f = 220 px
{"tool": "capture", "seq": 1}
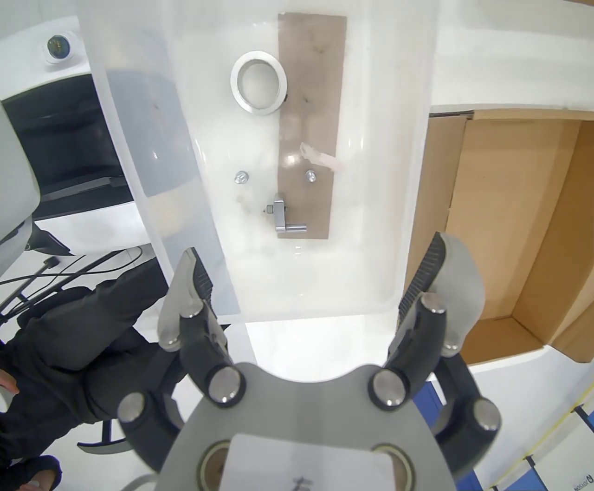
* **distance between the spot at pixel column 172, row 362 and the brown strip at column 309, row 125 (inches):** 8.4
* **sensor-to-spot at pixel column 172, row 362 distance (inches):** 3.1
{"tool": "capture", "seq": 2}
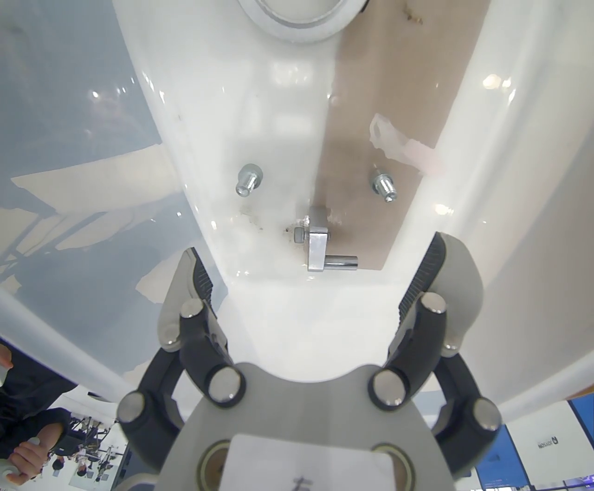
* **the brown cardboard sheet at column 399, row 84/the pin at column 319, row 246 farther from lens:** pin
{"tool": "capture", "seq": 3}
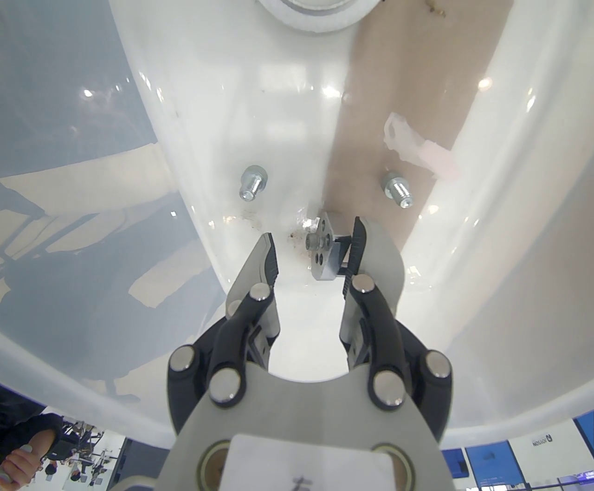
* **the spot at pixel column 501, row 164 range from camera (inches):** 4.5
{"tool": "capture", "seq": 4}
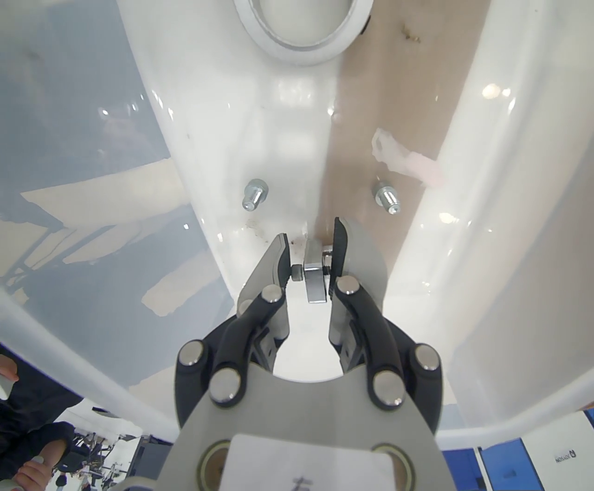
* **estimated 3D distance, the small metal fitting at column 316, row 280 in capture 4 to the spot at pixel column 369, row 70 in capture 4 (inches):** 4.0
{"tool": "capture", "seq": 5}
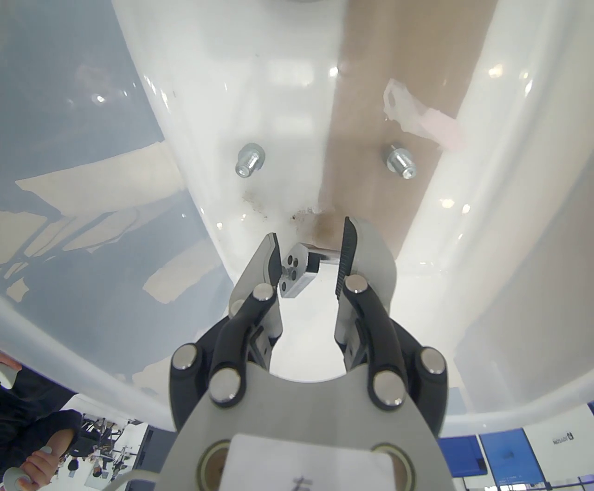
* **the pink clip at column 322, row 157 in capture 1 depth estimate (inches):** 9.1
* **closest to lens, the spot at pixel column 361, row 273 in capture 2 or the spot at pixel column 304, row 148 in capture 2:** spot at pixel column 304, row 148 in capture 2
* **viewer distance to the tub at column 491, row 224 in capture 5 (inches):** 5.7
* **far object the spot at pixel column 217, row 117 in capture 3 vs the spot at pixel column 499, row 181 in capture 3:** spot at pixel column 499, row 181 in capture 3
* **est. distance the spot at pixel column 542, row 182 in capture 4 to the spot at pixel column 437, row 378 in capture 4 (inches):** 5.6
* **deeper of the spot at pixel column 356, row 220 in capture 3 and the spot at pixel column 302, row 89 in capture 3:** spot at pixel column 356, row 220 in capture 3
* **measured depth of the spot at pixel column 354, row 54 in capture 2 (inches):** 3.6
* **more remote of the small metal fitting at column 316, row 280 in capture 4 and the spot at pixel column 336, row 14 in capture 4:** small metal fitting at column 316, row 280 in capture 4
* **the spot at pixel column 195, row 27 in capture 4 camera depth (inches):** 3.3
